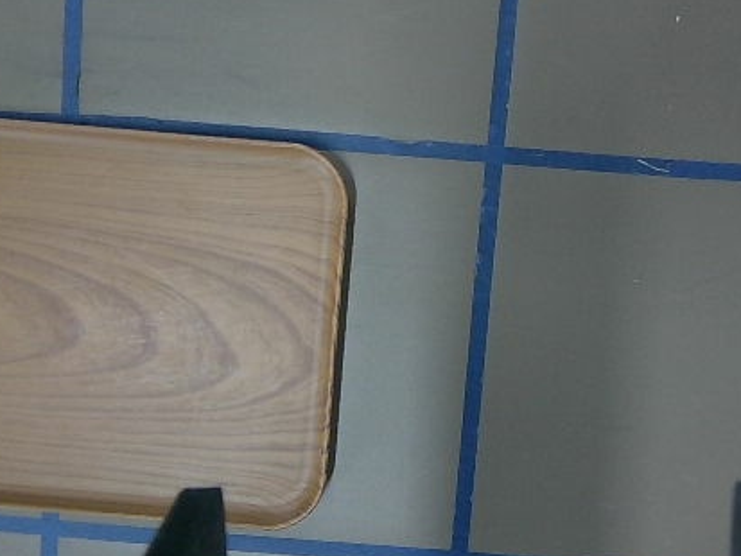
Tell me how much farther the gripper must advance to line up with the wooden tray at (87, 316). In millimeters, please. 319 mm.
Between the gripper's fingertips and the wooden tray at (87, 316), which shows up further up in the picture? The wooden tray at (87, 316).
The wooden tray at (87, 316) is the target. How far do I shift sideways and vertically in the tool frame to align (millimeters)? Left: 202 mm, down: 42 mm.
